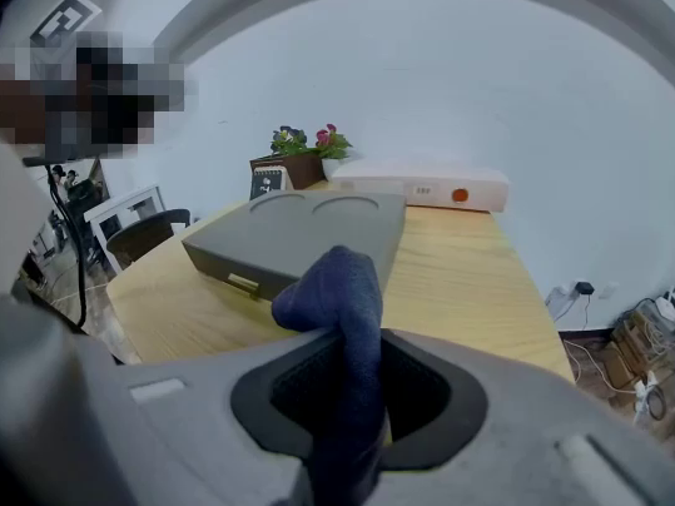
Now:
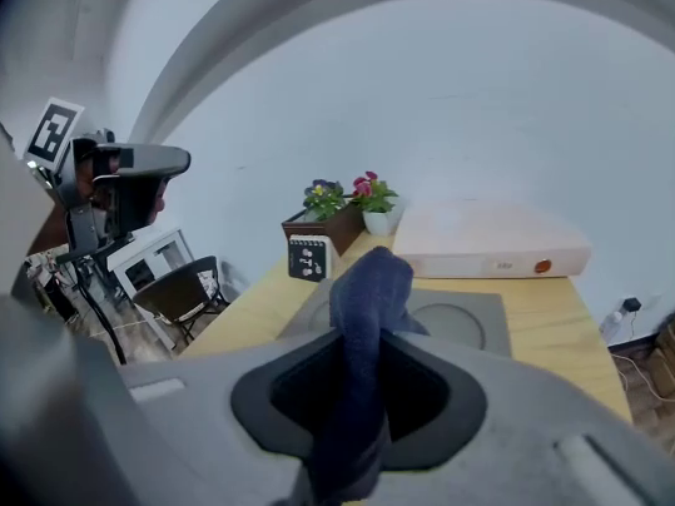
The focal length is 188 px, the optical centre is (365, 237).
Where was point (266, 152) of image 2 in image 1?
[247, 107]
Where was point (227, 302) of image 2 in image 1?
hidden
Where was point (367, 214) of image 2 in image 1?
[325, 161]
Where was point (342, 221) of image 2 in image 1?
[302, 162]
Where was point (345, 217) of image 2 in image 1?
[305, 160]
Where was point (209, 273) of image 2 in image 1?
[182, 225]
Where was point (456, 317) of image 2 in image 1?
[360, 203]
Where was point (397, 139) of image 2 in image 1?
[359, 101]
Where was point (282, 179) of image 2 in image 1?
[258, 133]
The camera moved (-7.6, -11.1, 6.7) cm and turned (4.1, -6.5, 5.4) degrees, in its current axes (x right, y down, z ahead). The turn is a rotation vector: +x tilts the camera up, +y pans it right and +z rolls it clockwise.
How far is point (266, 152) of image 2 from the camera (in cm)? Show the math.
In image 1: (247, 107)
Lens distortion: too large to triangulate
Depth ~ 56.1 cm
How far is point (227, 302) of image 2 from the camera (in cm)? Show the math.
In image 1: hidden, so can't triangulate
Depth ~ 125.4 cm
